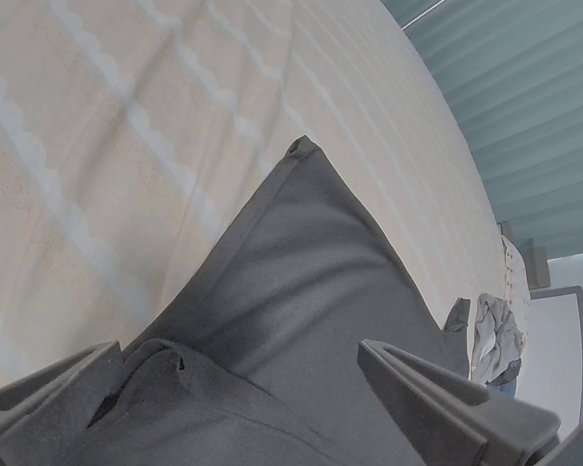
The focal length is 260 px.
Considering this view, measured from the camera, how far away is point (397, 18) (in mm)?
1070

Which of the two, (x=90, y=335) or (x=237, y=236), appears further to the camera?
(x=237, y=236)

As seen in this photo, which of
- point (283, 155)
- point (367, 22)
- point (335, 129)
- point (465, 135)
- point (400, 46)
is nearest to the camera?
point (283, 155)

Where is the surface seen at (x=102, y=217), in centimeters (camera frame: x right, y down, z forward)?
(-10.9, -0.9, 12.3)

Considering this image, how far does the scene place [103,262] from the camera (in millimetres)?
119

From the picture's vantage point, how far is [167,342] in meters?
0.122

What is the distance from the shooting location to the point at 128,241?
0.131m

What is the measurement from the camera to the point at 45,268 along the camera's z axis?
96 millimetres

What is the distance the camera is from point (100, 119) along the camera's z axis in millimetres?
124

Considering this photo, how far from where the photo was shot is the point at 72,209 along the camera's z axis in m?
0.110

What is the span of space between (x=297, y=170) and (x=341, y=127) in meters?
0.130

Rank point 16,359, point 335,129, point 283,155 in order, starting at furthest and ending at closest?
1. point 335,129
2. point 283,155
3. point 16,359

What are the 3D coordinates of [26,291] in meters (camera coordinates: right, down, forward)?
(-0.135, 0.033, 0.087)

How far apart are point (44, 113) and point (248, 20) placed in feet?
0.827

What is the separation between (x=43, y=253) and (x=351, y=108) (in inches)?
14.84

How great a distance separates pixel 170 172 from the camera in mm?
157

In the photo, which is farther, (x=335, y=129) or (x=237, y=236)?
(x=335, y=129)

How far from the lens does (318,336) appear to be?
0.668ft

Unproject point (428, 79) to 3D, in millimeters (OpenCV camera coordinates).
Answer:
(556, -577, 866)

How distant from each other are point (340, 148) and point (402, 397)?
27.1cm

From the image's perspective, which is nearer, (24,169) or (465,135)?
(24,169)

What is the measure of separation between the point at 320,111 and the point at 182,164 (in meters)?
0.193

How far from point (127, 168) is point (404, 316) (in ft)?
1.093
